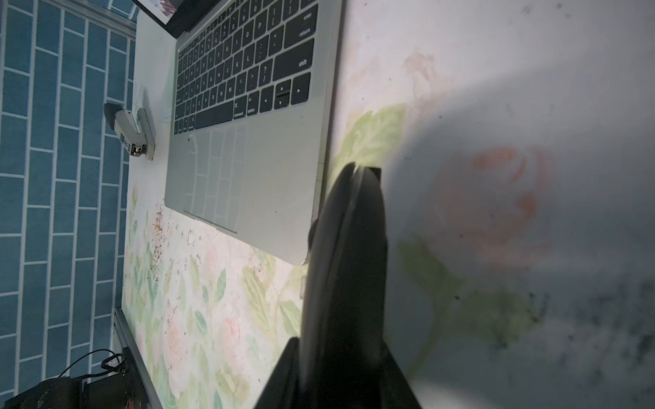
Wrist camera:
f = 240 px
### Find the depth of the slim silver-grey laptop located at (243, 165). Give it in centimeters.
20.5 cm

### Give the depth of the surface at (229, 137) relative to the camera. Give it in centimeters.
22.6 cm

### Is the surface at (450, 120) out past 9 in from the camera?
no

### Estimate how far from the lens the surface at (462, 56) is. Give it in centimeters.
9.8 cm

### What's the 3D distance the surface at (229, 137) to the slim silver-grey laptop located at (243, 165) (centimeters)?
4.0 cm

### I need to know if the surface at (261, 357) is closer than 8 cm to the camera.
no

